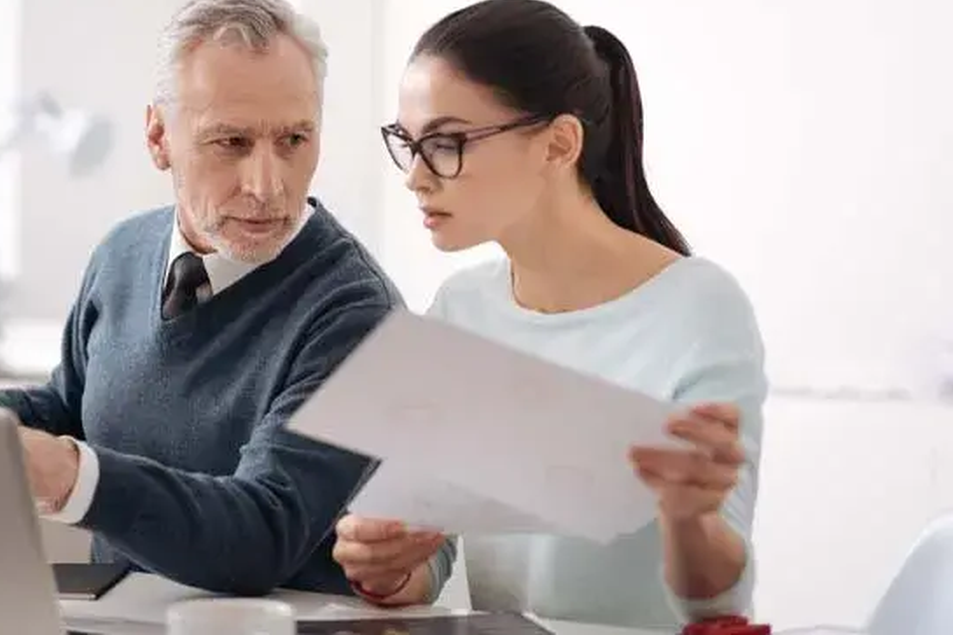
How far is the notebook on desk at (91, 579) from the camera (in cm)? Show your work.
Opposite edges: (52, 570), (131, 570)
Physical size ≈ 6.4 cm
Size in the image = 131 - 52 = 79 px
Focal length ≈ 2880 px
Distance = focal length × physical size / size in the image = 2880 × 6.4 / 79 = 233.3 cm
